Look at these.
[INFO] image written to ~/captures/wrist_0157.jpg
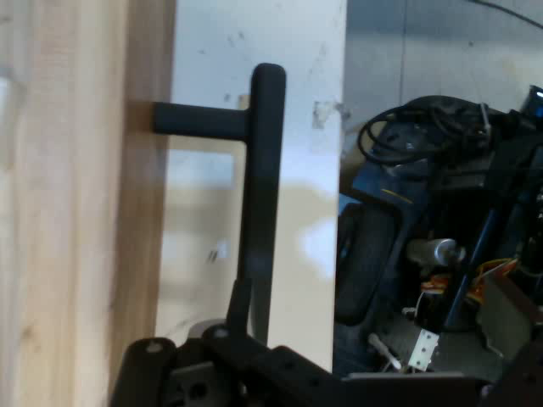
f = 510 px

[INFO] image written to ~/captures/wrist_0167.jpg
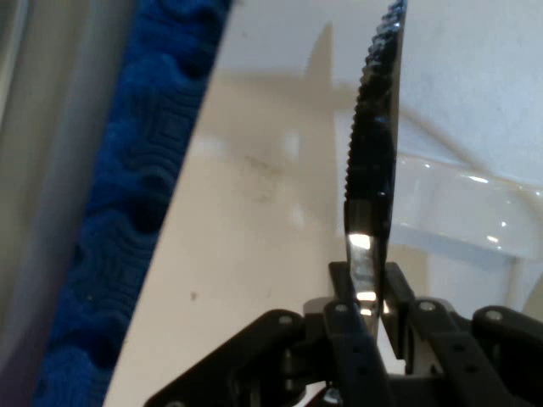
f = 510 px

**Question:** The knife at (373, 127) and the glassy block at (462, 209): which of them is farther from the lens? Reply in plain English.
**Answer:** Comparing how far the knife at (373, 127) and the glassy block at (462, 209) are from the camera, the farther is the glassy block.

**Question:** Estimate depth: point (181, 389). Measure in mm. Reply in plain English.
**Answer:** Relative to the camera, point (181, 389) sits at a depth of 106 mm.

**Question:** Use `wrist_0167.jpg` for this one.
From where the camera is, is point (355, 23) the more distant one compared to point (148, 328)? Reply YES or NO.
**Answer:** NO.

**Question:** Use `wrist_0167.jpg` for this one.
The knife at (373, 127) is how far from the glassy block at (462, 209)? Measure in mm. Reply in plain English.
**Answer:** The segment joining the glassy block at (462, 209) and the knife at (373, 127) has a length of 109 mm.

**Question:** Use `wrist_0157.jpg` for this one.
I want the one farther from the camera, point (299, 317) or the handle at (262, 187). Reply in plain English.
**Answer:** Between point (299, 317) and the handle at (262, 187), the one lying at greater depth is point (299, 317).

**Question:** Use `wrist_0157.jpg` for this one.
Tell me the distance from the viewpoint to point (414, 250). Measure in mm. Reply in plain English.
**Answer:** Along the camera's viewing axis, point (414, 250) is 692 mm out.

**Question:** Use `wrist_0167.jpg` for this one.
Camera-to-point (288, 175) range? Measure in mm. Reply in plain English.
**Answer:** The distance from the camera to point (288, 175) is 250 mm.

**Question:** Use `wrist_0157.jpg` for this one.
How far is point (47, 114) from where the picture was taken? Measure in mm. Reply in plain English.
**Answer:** From the lens, point (47, 114) is about 166 mm away.

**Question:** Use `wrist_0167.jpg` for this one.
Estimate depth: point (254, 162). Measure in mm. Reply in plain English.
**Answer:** By my estimate, point (254, 162) is 250 mm from the camera.

